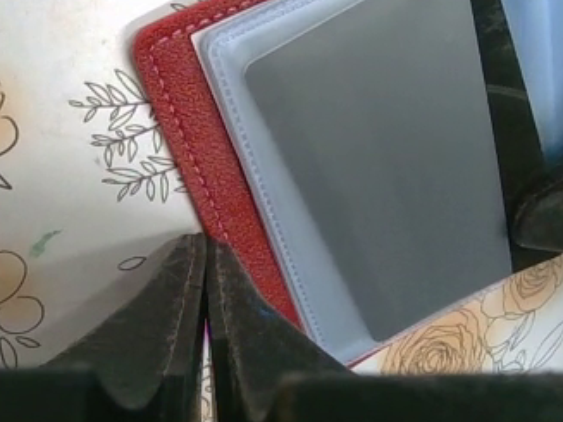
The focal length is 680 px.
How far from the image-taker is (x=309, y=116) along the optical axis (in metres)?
0.145

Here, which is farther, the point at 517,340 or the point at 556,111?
the point at 517,340

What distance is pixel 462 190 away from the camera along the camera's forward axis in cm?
16.5

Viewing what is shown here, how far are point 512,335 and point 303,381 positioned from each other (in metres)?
0.198

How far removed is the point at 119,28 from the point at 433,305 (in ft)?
0.340

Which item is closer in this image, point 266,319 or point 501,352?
point 266,319

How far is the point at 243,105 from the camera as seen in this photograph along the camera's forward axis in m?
0.139

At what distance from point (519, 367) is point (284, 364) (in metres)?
0.165

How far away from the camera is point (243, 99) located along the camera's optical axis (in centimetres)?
13.8

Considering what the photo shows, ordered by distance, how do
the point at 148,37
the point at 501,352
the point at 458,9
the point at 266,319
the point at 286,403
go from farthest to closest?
1. the point at 501,352
2. the point at 458,9
3. the point at 148,37
4. the point at 266,319
5. the point at 286,403

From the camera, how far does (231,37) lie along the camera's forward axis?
132 millimetres

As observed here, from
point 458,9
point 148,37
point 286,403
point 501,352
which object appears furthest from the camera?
point 501,352

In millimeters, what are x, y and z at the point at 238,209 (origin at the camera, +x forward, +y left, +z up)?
(148, 10, 1)

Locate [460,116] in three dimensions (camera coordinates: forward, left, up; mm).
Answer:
(157, -40, 22)

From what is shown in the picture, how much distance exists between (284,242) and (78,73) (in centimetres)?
5.9

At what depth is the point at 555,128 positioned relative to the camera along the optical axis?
0.169 meters

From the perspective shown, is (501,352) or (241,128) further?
(501,352)

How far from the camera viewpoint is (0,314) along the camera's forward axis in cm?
13.3

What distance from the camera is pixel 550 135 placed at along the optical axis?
168mm

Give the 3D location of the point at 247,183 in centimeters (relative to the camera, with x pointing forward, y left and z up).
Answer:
(14.7, 0.8, 0.6)

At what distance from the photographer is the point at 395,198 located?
160 mm

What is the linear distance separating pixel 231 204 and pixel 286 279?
24mm

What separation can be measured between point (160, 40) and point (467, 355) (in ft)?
0.448
